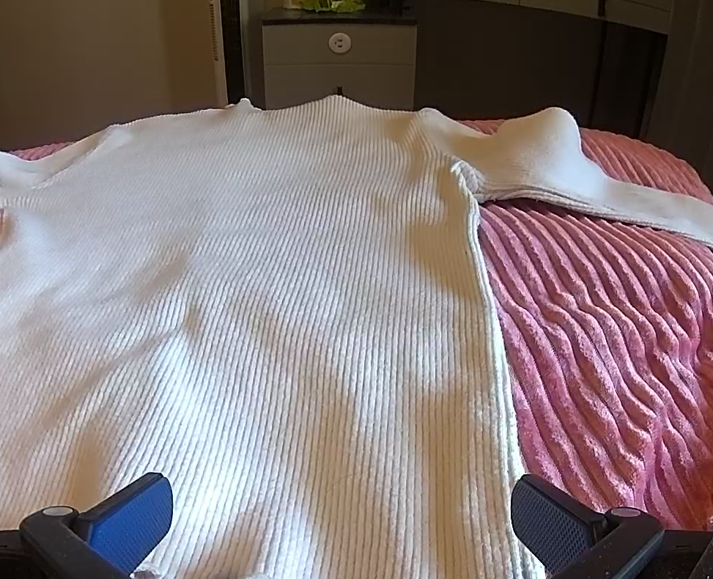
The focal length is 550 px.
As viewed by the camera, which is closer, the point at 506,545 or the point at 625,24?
the point at 506,545

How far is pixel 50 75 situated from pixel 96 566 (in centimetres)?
217.3

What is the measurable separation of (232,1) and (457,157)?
1252 millimetres

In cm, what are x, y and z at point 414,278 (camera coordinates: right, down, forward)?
(3.5, -0.7, 33.0)

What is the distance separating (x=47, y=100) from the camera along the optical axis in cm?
177.7

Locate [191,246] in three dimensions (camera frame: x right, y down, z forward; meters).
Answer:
(-0.115, -0.032, 0.372)

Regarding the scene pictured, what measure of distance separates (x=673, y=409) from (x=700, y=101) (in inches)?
52.27

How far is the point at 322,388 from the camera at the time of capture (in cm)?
26.6

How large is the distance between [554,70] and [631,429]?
1794 mm

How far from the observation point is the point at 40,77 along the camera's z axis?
1722 millimetres

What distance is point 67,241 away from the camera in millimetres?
382

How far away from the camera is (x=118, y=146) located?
53.4 cm

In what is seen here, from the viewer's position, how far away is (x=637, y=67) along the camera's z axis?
4.936 ft

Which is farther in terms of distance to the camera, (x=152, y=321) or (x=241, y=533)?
(x=152, y=321)

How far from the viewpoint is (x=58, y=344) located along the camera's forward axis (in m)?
0.285

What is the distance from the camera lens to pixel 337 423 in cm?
24.9

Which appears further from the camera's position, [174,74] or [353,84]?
[174,74]

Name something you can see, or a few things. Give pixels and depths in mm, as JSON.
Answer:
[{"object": "bedspread", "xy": [699, 384], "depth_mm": 265}]
